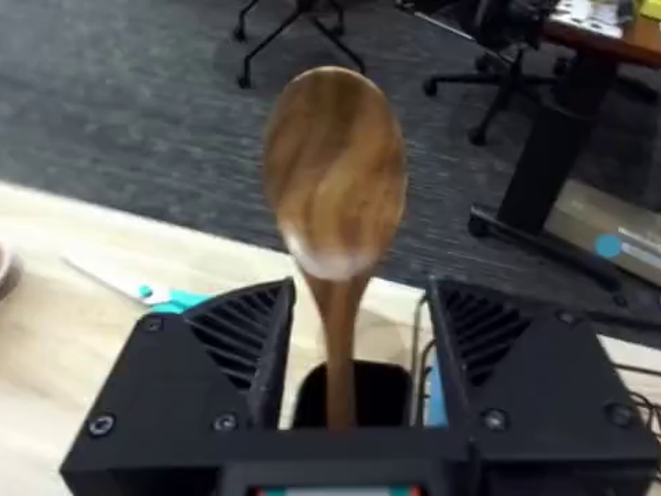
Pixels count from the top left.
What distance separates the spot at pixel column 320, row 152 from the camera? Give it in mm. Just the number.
241
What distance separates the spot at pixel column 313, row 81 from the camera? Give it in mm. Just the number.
232
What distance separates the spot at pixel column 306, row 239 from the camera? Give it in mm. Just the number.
243
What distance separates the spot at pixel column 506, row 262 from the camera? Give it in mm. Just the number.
1645
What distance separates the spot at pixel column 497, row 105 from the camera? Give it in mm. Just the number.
2096
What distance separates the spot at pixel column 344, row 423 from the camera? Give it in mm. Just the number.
246
